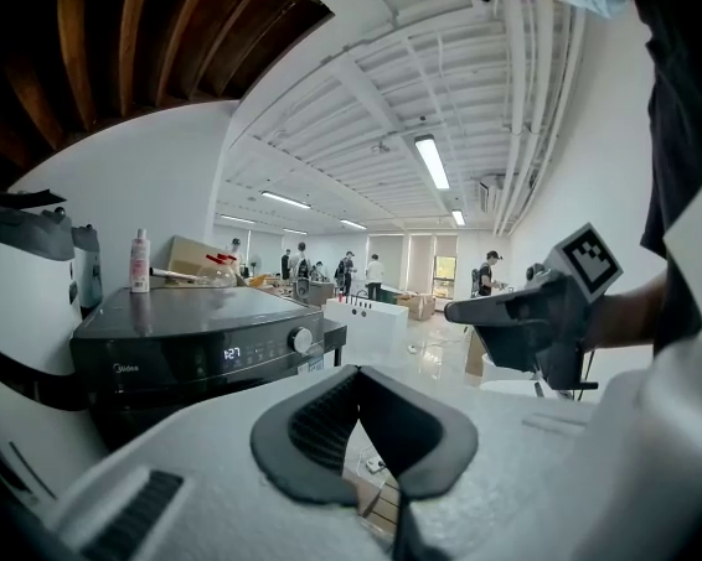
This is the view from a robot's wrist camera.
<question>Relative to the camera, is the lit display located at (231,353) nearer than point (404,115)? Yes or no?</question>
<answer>yes</answer>
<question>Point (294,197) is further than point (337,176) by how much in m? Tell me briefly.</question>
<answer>Estimated 1.12m.</answer>
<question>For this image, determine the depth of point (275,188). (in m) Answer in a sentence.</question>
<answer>It's 3.85m away.</answer>
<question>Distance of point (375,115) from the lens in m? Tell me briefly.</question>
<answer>1.42m.</answer>
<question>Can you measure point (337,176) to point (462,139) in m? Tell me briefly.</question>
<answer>Looks like 2.18m.</answer>
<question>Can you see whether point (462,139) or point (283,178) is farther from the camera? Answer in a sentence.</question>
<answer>Point (283,178) is the farther one.</answer>
